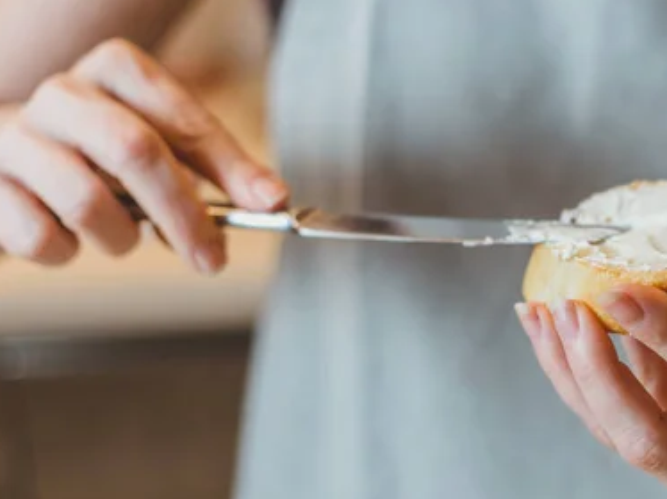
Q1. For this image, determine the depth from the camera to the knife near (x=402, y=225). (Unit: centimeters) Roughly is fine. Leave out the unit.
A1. 59

